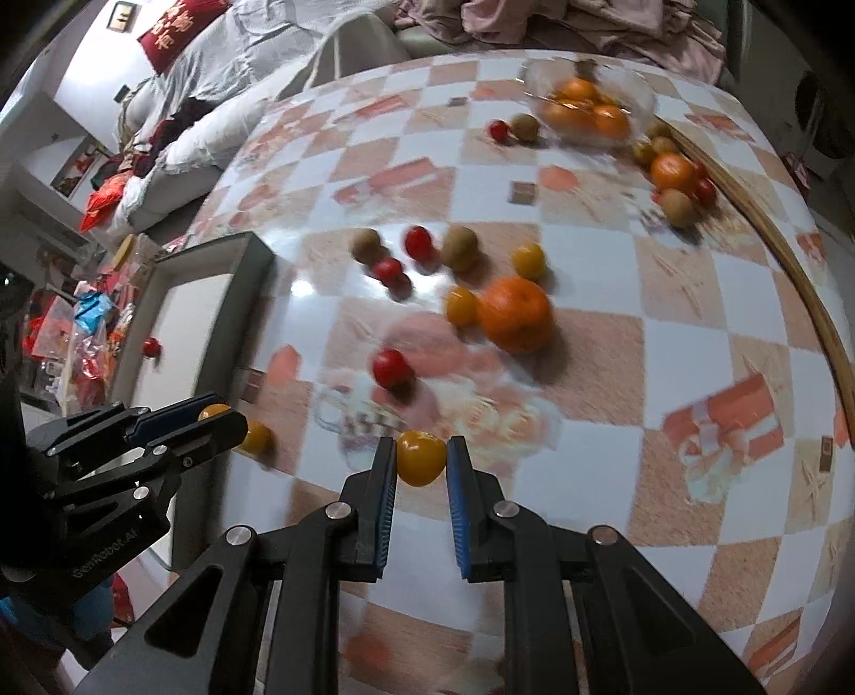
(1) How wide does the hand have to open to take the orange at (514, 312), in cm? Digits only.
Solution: 3.7
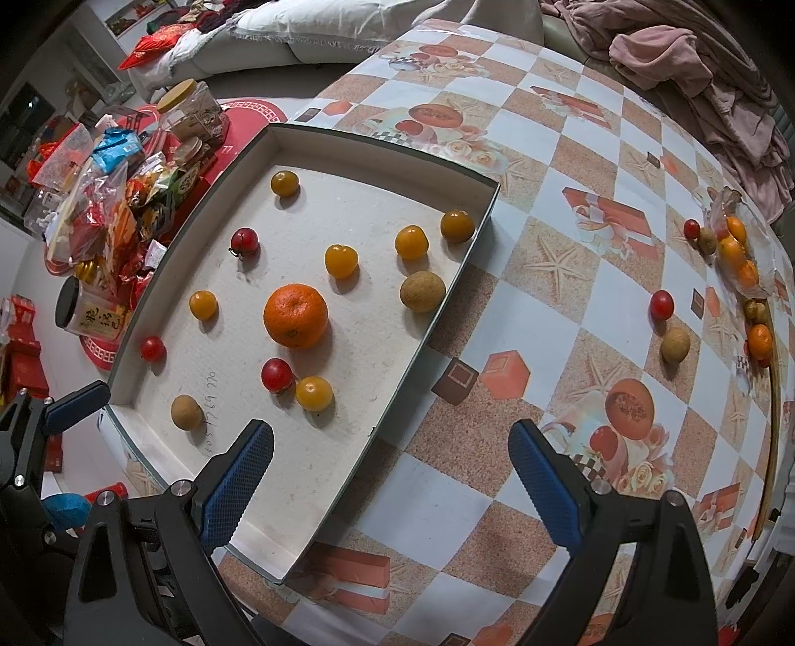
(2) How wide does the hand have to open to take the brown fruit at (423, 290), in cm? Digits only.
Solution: 2.4
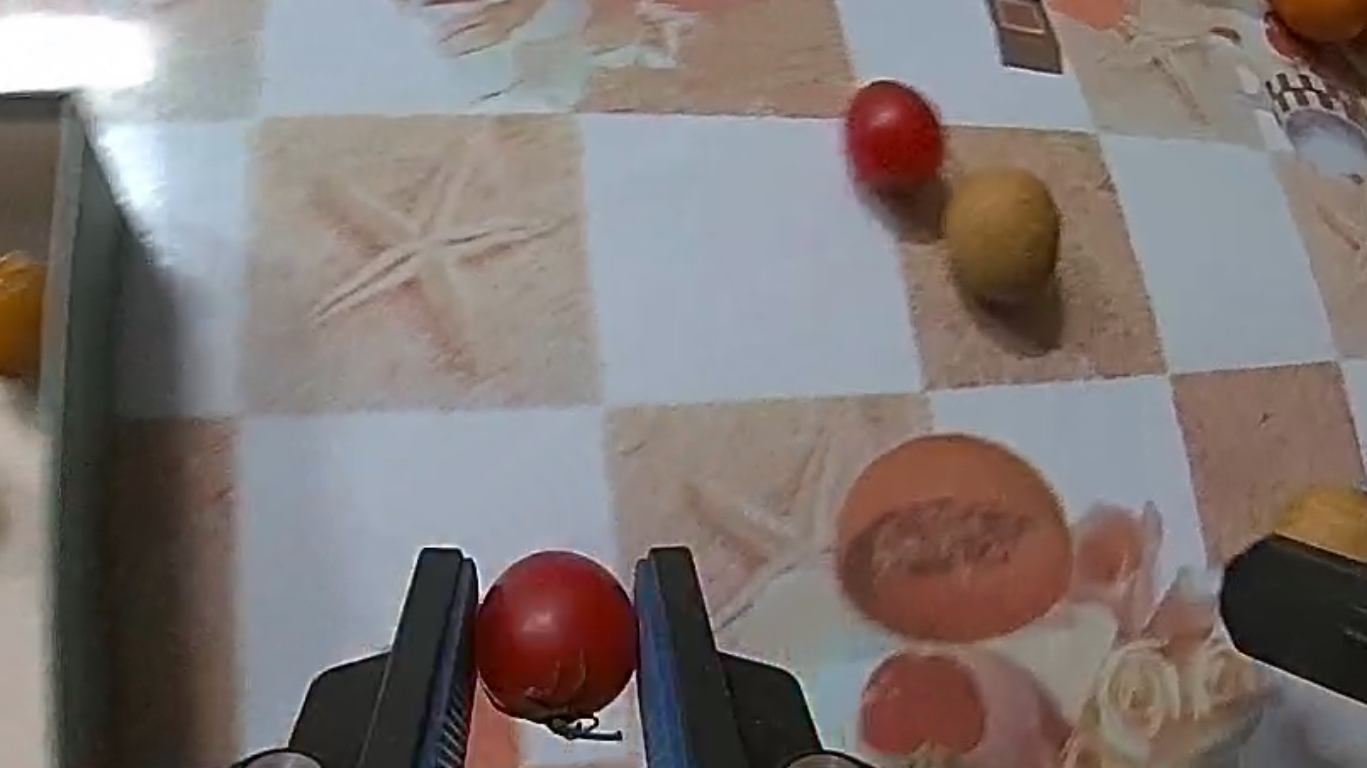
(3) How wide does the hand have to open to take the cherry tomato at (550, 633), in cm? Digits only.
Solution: 2.0
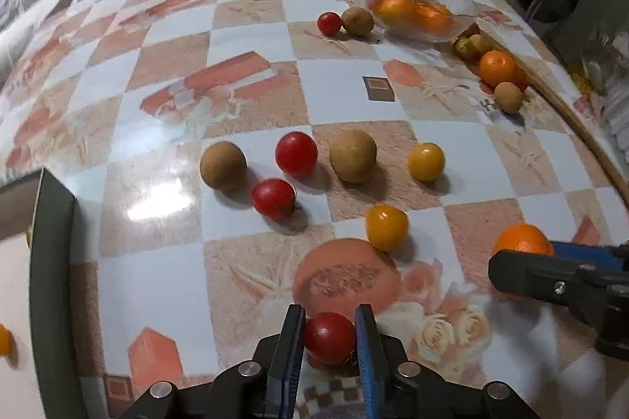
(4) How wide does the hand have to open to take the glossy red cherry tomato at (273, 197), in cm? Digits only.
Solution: 2.0
